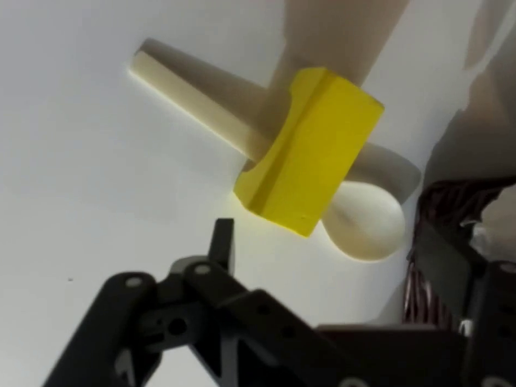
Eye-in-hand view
Input: What gripper opening do I need for the yellow block?
Output: ~3.3 cm
